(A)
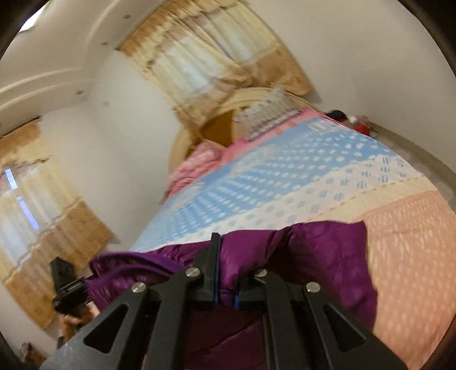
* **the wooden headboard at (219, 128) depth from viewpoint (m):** 1.75
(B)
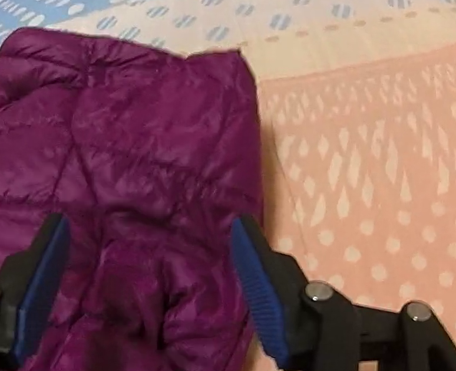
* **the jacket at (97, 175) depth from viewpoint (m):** 0.17
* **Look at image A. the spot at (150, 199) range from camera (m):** 2.45
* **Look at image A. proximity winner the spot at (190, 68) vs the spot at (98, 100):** spot at (190, 68)
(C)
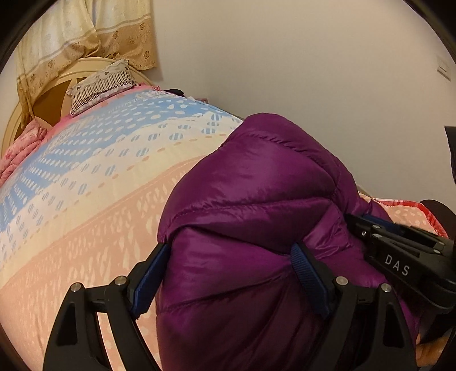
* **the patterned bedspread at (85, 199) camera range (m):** 0.23
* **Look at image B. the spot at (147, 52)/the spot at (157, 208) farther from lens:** spot at (147, 52)
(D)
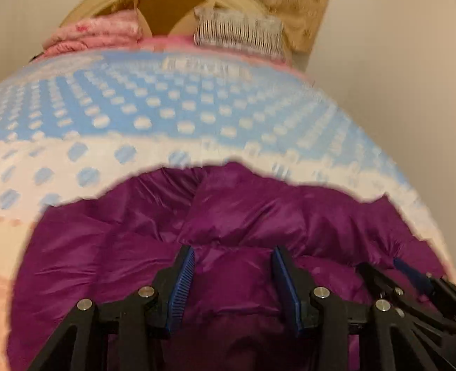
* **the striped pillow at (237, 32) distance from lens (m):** 1.03
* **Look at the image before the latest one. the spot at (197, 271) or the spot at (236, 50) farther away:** spot at (236, 50)
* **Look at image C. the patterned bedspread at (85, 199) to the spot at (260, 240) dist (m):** 0.30
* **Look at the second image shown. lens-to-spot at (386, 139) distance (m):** 0.24
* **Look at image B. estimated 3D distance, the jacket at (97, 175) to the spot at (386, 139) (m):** 0.19
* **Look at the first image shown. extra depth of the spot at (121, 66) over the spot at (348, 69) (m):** 0.40
